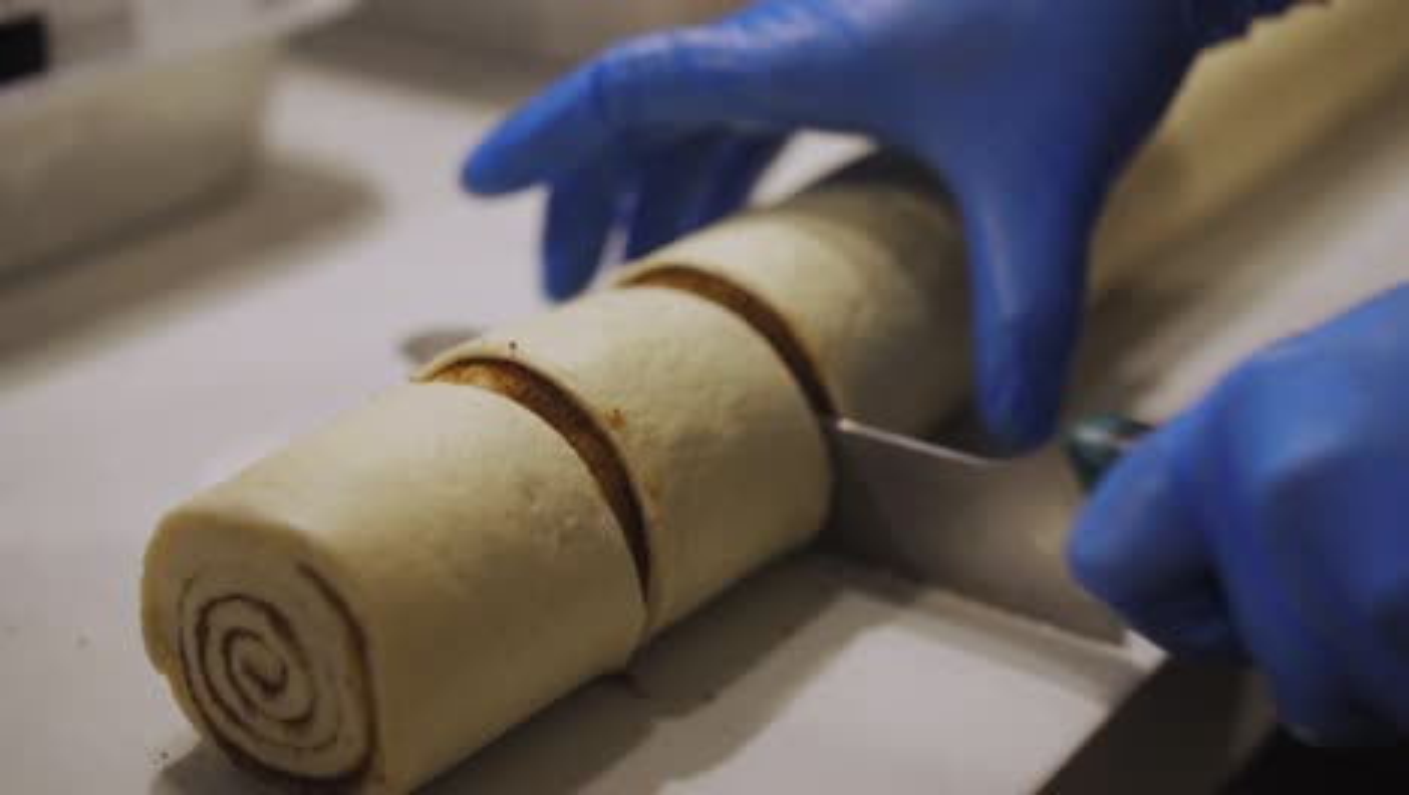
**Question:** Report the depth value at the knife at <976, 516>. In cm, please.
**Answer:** 66.6

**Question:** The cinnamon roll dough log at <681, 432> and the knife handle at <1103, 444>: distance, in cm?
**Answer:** 10.2

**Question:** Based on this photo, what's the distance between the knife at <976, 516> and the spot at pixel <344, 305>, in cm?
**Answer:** 24.2

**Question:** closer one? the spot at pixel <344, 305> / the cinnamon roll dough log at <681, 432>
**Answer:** cinnamon roll dough log at <681, 432>

